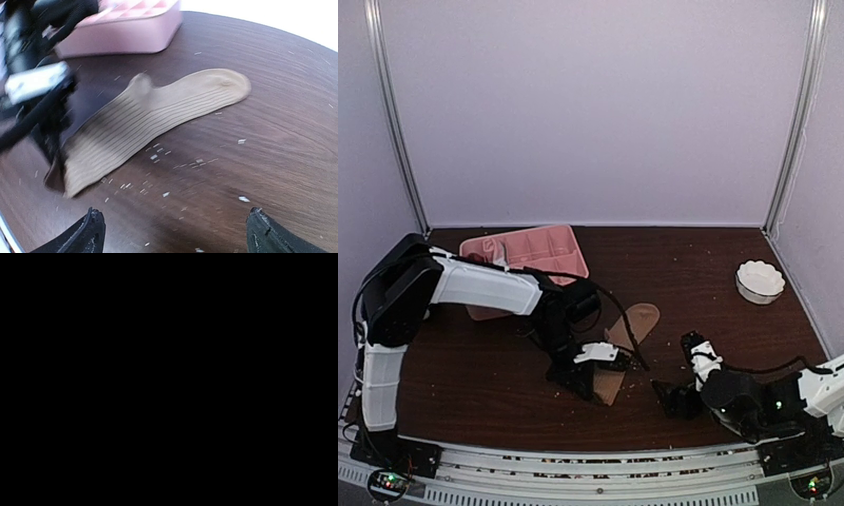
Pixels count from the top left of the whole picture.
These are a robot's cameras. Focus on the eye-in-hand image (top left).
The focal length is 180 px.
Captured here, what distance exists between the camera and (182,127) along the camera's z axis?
21.7 cm

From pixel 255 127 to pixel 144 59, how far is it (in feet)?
0.776

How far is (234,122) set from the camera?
8.47 inches

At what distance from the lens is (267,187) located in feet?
0.519

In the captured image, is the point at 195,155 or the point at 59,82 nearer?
the point at 59,82

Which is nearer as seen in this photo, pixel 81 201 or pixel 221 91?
pixel 81 201

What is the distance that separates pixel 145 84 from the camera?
275 millimetres

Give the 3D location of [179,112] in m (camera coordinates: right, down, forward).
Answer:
(0.011, -0.017, 0.232)

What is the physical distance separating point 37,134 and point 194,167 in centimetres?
16.9

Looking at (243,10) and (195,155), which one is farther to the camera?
(243,10)

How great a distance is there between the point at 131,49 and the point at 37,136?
24.2cm

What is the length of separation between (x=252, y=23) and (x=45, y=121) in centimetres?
55.9

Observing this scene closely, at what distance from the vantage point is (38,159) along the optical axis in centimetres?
19.9

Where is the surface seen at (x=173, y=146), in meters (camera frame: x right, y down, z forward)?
(0.003, 0.024, 0.200)

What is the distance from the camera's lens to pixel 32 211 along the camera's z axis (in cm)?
15.3

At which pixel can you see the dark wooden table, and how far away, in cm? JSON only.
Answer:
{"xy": [285, 132], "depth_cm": 19.8}

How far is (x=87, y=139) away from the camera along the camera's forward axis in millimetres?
216

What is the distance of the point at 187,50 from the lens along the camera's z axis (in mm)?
337
